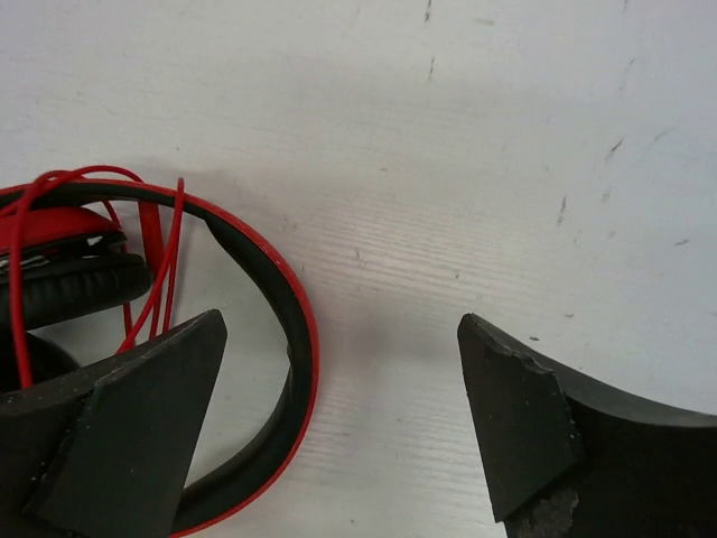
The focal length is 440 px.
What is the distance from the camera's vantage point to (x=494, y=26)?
0.237 meters

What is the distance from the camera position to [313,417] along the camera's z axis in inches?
9.19

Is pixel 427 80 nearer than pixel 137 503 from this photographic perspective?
No

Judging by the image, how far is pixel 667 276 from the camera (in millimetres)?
227

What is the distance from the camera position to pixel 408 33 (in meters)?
0.240

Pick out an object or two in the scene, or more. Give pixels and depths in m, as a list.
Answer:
- headband [299,336]: 0.206 m

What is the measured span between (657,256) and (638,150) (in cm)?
5.7

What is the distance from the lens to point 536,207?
23.2 centimetres

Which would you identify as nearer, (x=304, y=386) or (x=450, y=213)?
(x=304, y=386)

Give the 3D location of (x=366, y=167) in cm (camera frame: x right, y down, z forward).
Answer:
(0.4, -5.8, 23.8)

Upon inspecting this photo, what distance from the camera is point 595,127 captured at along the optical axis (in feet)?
0.761

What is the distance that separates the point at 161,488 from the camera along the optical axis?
106 mm

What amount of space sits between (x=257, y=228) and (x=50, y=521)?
0.181 meters

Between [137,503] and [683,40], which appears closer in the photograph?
[137,503]

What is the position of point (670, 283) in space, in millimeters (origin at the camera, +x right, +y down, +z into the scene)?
(163, 4, 226)

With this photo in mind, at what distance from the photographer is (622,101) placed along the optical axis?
23.2 cm

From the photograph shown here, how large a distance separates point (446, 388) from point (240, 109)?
189 millimetres

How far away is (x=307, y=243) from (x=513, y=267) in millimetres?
110
